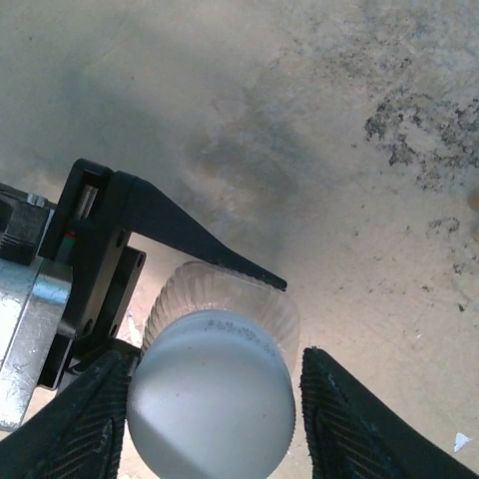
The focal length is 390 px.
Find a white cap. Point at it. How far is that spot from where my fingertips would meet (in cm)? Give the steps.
Where the fingertips would meet: pixel (214, 370), depth ≈ 9.6 cm
White cap: pixel (212, 406), depth ≈ 9.2 cm
Forward = object depth - fingertip depth = 9.2 - 9.6 = -0.4 cm
Right of the fingertips ≈ -0.1 cm
Down from the fingertips ≈ 0.7 cm
Total distance = sqrt(forward^2 + right^2 + down^2) = sqrt((-0.4)^2 + (-0.1)^2 + 0.7^2) = 0.8 cm
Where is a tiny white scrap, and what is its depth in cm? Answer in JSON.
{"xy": [462, 439], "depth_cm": 26.9}
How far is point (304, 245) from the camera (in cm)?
28.8
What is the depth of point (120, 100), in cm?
31.1
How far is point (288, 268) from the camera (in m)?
0.289
